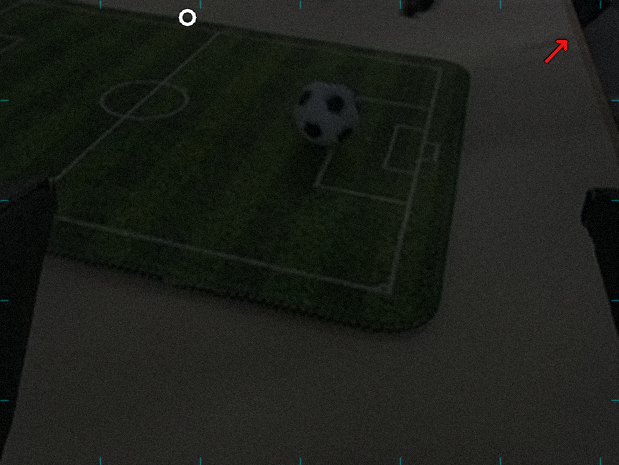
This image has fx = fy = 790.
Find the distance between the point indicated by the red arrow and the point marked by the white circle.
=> ~190 millimeters.
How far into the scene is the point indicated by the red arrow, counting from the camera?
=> ~398 millimeters.
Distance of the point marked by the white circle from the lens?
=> ~373 millimeters.
